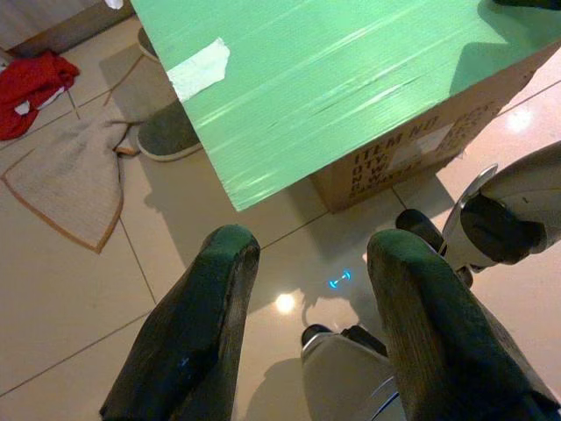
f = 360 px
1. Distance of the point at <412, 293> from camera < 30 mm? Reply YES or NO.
NO.
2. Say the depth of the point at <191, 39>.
Approx. 266 mm.
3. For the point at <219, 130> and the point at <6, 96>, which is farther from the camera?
The point at <6, 96>.
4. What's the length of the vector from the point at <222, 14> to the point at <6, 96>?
Approx. 844 mm.
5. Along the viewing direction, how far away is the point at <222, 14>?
Approx. 268 mm.
